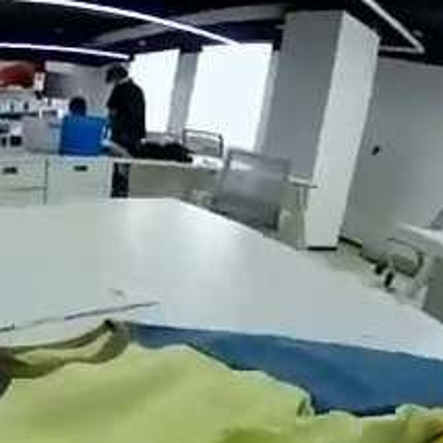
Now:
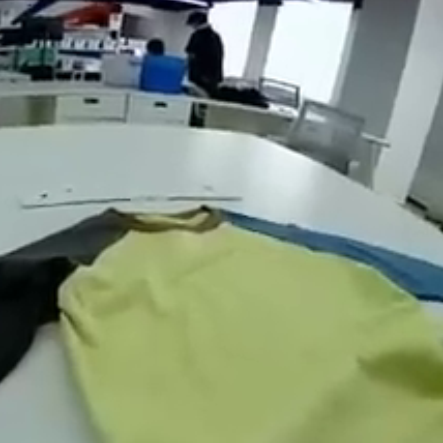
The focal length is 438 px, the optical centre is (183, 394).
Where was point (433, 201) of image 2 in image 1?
[367, 239]
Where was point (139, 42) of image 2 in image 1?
[62, 101]
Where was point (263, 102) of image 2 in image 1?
[187, 156]
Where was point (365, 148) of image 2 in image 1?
[293, 191]
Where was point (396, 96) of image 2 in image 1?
[321, 135]
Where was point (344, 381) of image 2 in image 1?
out of view
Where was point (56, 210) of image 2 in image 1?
out of view
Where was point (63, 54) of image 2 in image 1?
out of view
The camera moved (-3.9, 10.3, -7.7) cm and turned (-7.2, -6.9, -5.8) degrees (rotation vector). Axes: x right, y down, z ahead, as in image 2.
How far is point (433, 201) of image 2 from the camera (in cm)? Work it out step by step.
Match in image 1: (367, 239)
Lens distortion: too large to triangulate
Depth by eye ≈ 418.1 cm
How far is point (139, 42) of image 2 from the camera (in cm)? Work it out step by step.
Match in image 1: (62, 101)
Lens distortion: too large to triangulate
Depth by eye ≈ 389.8 cm
